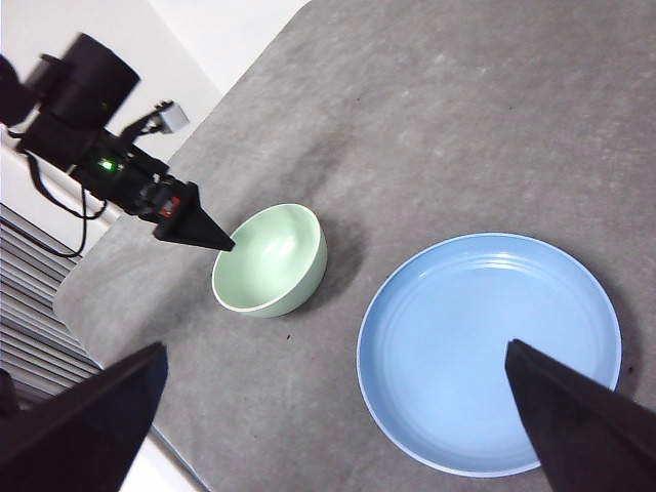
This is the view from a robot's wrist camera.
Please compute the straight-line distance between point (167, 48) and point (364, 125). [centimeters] approximately 92.0 cm
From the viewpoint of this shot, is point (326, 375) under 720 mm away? yes
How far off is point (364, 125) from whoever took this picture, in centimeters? approximately 62.6 cm
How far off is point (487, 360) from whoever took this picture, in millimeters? approximately 367 mm
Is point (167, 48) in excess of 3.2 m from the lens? no
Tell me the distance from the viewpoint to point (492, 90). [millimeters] approximately 547 mm
